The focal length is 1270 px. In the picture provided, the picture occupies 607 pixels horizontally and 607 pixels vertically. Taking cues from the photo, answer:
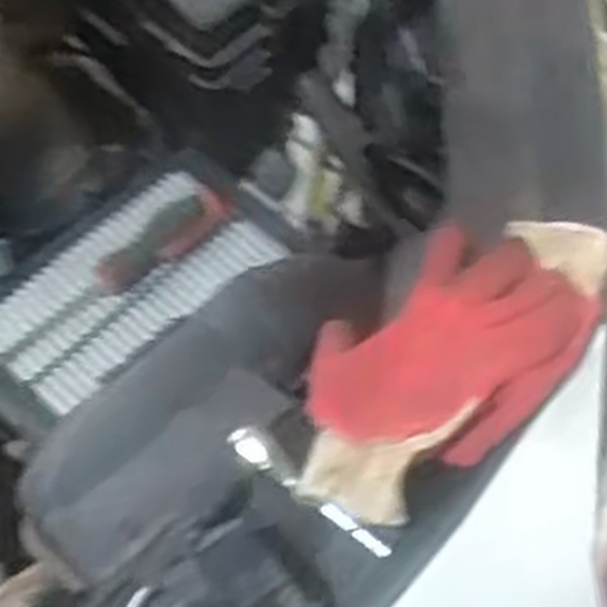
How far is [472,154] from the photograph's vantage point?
32.21 inches

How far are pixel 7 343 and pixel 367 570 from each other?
0.367m

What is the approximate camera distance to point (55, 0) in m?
1.007

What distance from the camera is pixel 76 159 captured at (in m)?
0.984

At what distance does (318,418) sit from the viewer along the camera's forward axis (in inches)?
27.01

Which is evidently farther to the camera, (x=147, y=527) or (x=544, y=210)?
(x=544, y=210)

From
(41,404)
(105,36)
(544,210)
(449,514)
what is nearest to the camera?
(449,514)

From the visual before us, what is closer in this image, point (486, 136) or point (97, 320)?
point (486, 136)

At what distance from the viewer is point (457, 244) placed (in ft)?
2.491

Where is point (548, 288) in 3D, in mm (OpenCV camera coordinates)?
(139, -9, 713)

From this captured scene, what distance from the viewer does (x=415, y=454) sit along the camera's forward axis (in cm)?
63.9

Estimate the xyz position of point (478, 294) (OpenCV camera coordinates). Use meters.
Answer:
(0.099, -0.005, 0.710)

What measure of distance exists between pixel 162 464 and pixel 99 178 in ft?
1.133

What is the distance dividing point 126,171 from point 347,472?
1.409ft

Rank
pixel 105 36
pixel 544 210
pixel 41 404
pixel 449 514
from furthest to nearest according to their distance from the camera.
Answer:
pixel 105 36, pixel 41 404, pixel 544 210, pixel 449 514

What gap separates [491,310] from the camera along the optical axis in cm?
70.2

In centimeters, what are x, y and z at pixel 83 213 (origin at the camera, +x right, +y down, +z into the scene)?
(-16.8, -6.8, 100.8)

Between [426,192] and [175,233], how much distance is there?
24.9 centimetres

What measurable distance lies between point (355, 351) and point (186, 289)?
0.269 m

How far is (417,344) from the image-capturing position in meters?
0.699

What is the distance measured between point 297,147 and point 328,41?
0.330 feet

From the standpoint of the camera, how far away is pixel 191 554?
64.4cm

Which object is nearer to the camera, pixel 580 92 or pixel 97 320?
pixel 580 92
